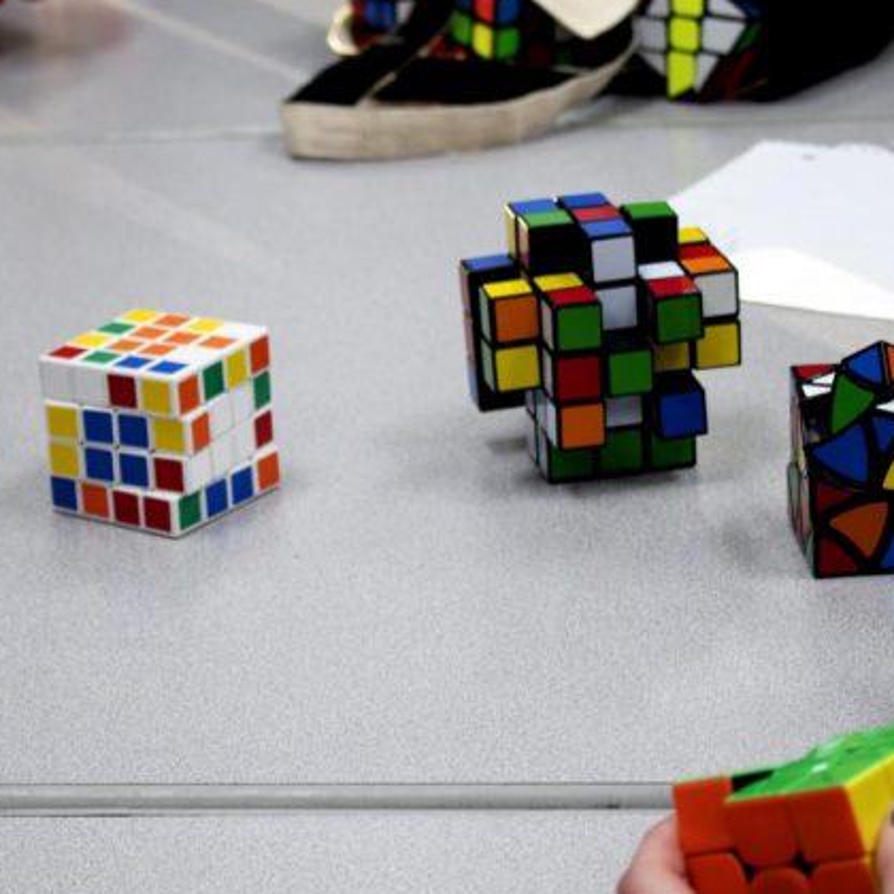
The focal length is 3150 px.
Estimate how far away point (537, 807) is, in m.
0.85
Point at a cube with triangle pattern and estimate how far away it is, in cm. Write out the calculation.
Location: (880, 462)
Edge pixels: (873, 343), (884, 571)
Size in the image = sqrt((884 - 873)^2 + (571 - 343)^2) = 228 px
Real size: about 6.8 cm
Distance = focal length * real size / size in the image = 3150 * 6.8 / 228 = 93.9 cm
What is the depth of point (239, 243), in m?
1.22
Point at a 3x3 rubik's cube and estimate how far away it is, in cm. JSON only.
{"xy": [831, 833], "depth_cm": 75.1}
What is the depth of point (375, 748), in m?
0.88
